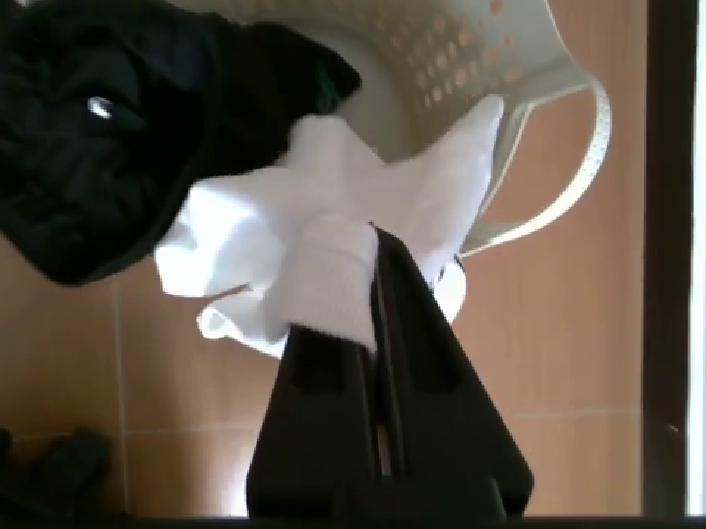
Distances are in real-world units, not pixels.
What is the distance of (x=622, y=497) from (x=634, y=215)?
45.7 centimetres

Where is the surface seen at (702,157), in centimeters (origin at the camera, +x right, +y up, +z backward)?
(47.5, 14.5, -67.6)

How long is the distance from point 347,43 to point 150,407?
61.3cm

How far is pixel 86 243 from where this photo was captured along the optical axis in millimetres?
368

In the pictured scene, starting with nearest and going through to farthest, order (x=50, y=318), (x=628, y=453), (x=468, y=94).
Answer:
(x=468, y=94) → (x=50, y=318) → (x=628, y=453)

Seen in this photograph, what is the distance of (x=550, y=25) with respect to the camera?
40.5 centimetres

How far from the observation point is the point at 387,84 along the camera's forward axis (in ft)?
2.27

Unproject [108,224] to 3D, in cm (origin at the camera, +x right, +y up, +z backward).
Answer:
(-19.5, 3.2, -36.8)

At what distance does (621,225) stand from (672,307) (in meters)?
0.14

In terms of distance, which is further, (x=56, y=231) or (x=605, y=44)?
(x=605, y=44)

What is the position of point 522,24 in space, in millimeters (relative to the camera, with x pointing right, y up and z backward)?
(151, 215, -434)

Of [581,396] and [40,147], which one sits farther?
[581,396]

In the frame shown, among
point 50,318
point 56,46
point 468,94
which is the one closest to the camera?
point 56,46

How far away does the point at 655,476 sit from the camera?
30.51 inches

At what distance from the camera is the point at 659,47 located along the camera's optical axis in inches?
29.02

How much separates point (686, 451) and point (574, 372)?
17.6 centimetres

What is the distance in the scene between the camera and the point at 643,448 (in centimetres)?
79.3

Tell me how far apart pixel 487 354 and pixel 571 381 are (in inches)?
5.69

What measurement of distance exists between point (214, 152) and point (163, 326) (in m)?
0.45

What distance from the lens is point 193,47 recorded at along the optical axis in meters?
0.34

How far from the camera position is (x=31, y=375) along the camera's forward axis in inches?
27.18

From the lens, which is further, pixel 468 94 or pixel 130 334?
pixel 130 334

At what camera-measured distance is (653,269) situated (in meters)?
0.76
